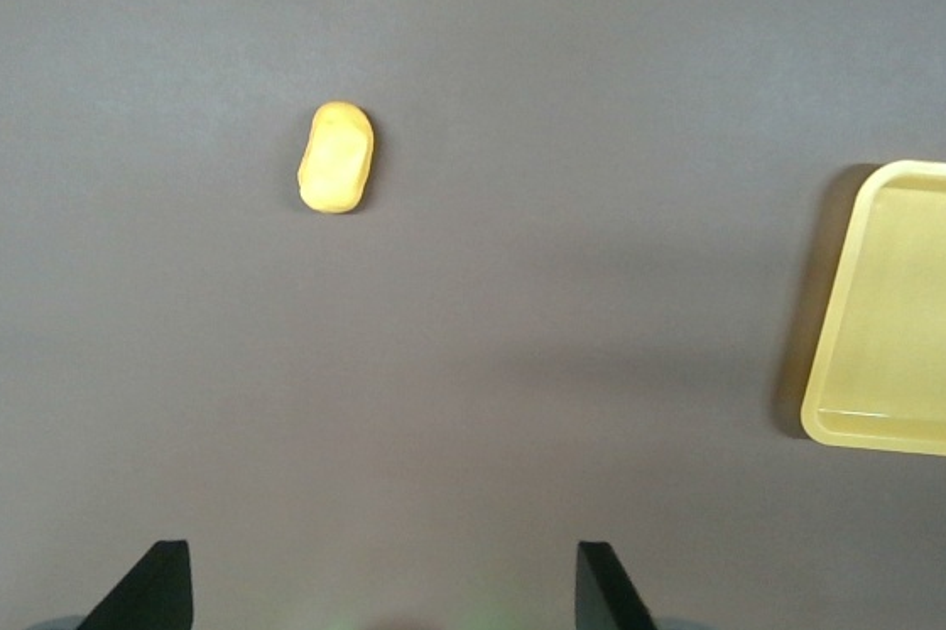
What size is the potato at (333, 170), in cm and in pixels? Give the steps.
Real size ≈ 9.4 cm
Edge pixels: (322, 211), (354, 103)
Apparent size = √((354 − 322)² + (211 − 103)²) = 113 px
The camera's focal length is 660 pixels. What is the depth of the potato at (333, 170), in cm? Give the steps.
Depth = focal length × real size ÷ apparent size = 660 × 9.4 ÷ 113 = 54.9 cm
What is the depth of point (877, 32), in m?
0.542
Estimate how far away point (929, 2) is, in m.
0.535
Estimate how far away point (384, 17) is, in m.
0.557
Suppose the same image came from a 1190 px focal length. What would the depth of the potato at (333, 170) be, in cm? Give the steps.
Depth = focal length × real size ÷ apparent size = 1190 × 9.4 ÷ 113 = 99.0 cm
